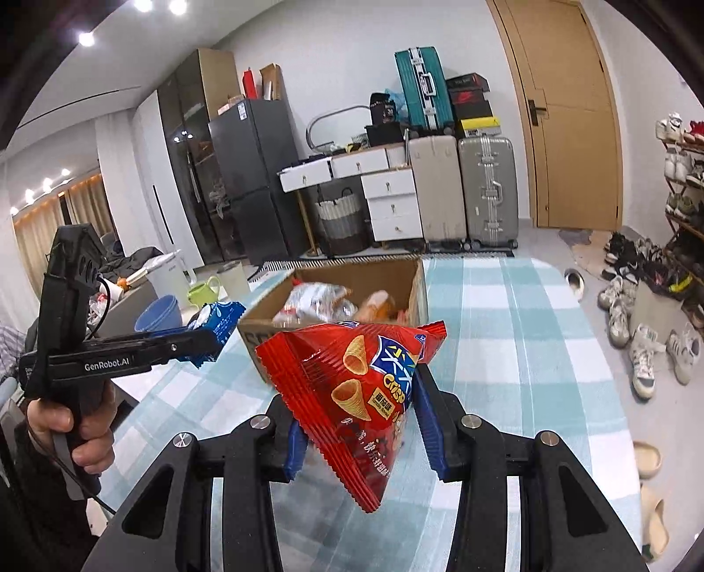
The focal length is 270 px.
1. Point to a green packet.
Not visible.
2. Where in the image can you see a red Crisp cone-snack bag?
357,396
